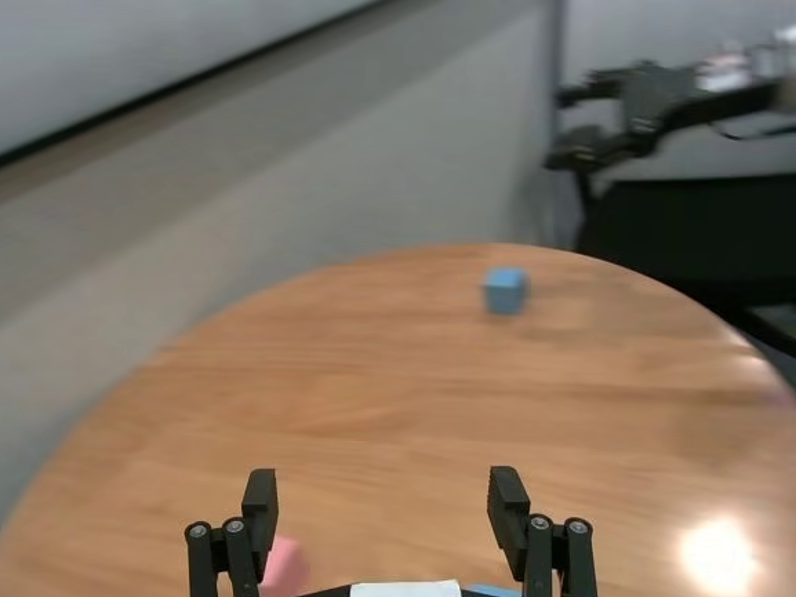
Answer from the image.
Not the length, the width: how wide is the blue block @ (x=506, y=286) (millimeters)?
37 mm.
What's the range from the camera to the pink block @ (x=286, y=578) (millimeters)?
308 mm.
For this image, determine the depth of the blue block @ (x=506, y=286). Report lengths in millimeters.
469 mm.
